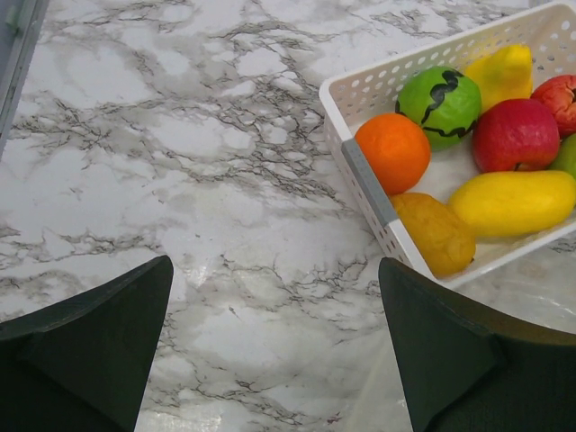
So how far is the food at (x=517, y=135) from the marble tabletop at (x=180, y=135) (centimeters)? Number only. 34
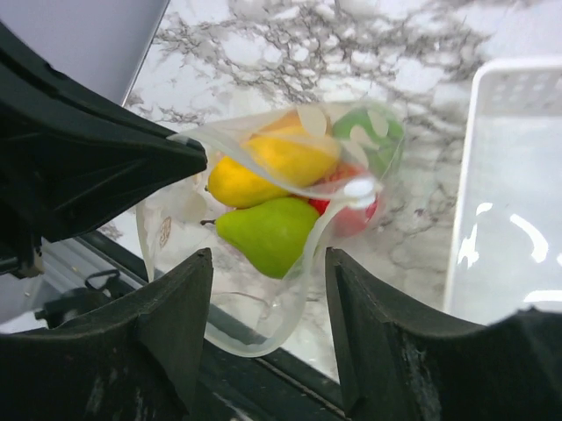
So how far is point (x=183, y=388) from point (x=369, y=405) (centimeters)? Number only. 6
